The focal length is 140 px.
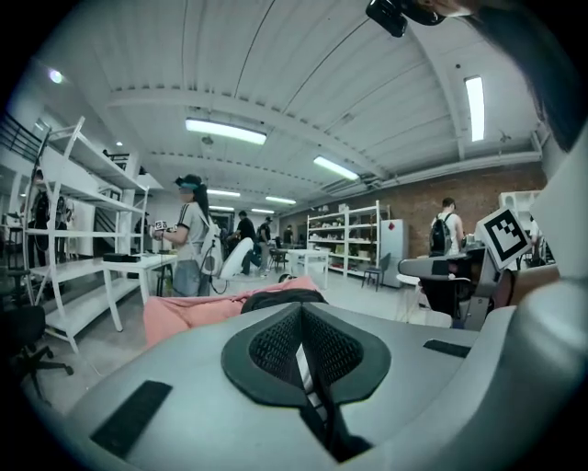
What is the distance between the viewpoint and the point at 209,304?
0.381 meters

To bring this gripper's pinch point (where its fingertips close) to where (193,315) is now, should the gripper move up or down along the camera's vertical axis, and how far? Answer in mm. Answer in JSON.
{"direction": "down", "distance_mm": 189}

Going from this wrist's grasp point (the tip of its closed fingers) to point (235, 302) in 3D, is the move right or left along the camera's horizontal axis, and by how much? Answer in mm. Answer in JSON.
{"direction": "left", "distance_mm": 228}

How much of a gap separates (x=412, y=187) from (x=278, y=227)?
202.39 inches

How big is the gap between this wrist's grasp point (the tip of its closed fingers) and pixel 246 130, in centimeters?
229.4

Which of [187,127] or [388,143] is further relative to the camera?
[388,143]

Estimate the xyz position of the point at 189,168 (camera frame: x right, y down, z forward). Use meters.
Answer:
(-3.070, -1.893, 3.164)

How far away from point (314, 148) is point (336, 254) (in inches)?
116.03

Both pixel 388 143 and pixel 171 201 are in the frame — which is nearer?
pixel 388 143

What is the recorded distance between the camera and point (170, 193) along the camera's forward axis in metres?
4.248

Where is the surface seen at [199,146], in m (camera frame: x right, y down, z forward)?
(-2.120, -1.924, 2.358)

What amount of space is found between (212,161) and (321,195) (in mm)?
3944

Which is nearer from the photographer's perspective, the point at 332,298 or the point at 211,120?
the point at 211,120

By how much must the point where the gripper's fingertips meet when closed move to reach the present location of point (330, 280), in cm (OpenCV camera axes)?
(84.4, 111.3, 333.3)

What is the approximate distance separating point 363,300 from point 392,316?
652mm

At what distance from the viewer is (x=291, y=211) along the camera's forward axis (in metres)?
6.222

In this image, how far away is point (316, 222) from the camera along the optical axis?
17.882 ft

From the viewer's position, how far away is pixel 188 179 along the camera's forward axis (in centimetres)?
93.6

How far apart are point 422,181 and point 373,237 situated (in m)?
1.859

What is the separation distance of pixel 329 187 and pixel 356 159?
1701 millimetres

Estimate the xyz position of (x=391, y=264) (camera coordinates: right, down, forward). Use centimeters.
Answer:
(207.7, 64.9, 268.2)

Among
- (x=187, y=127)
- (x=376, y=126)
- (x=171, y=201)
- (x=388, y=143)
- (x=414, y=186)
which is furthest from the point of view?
(x=171, y=201)

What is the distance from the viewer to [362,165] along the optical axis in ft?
8.839

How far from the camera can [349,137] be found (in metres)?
2.148

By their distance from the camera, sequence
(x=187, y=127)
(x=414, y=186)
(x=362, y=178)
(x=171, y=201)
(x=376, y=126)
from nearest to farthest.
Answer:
(x=187, y=127) < (x=376, y=126) < (x=414, y=186) < (x=362, y=178) < (x=171, y=201)

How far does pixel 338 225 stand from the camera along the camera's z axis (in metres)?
4.225

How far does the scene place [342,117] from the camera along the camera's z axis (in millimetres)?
1703
